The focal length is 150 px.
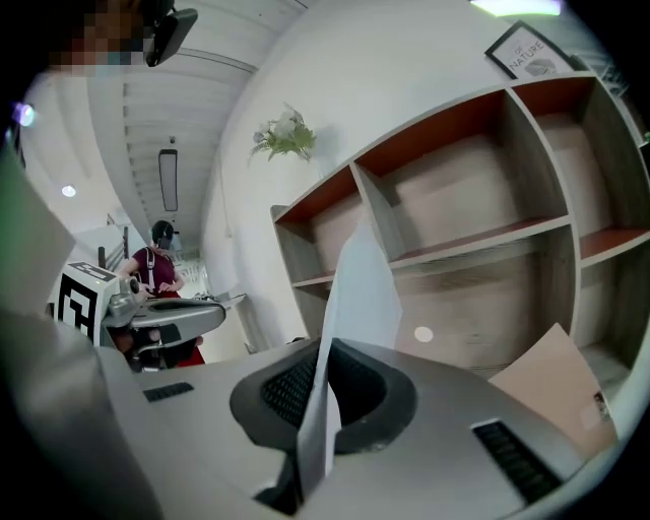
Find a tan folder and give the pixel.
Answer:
[554,391]

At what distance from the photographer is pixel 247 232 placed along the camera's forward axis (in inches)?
39.70

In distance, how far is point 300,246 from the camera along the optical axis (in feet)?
1.752

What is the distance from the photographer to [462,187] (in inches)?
9.72

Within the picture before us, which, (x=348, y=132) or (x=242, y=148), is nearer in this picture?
(x=348, y=132)

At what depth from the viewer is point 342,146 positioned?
419 mm

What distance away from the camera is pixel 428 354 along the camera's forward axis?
13.84 inches

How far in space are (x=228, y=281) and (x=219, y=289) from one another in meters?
0.839

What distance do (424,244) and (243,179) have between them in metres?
1.170

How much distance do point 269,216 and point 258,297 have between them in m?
0.624

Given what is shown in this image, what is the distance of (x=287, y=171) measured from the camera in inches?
24.05

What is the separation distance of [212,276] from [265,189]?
9.025 ft

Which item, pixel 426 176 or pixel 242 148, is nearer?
pixel 426 176

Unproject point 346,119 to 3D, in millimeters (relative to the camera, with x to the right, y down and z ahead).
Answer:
(62, -459, 386)

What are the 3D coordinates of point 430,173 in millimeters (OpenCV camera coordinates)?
(235, -205, 285)

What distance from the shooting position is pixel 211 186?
1.737 meters

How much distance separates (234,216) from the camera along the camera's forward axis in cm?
116.9

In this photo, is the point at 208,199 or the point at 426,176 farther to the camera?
the point at 208,199
